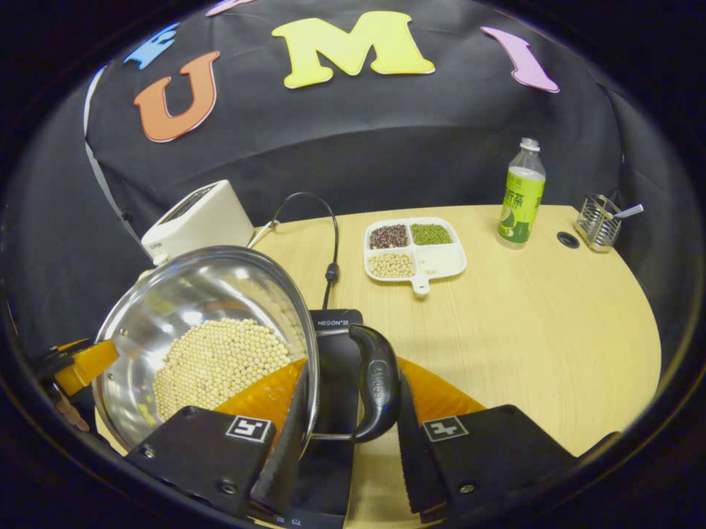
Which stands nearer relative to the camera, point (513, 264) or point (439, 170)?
point (513, 264)

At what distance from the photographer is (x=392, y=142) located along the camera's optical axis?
0.489 metres

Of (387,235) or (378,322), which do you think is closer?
(378,322)

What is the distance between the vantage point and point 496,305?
27.3cm

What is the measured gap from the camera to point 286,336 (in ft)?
0.616

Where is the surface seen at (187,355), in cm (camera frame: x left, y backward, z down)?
(17.0, -18.1, 10.5)

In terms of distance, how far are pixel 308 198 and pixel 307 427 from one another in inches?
23.35

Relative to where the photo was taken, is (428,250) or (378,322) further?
(428,250)

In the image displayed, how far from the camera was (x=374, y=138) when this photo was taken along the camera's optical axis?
48.4 centimetres

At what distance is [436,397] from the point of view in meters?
0.087

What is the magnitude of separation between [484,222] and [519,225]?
109mm

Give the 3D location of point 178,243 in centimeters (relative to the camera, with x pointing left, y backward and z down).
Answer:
(26.0, -28.2, -3.8)

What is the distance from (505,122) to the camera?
40.0cm

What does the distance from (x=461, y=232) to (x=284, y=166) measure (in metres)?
0.445

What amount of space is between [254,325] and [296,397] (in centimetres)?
13.2

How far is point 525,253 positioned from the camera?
33.4 centimetres

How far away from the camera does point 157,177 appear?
47.7cm

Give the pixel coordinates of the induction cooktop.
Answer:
(334, 352)
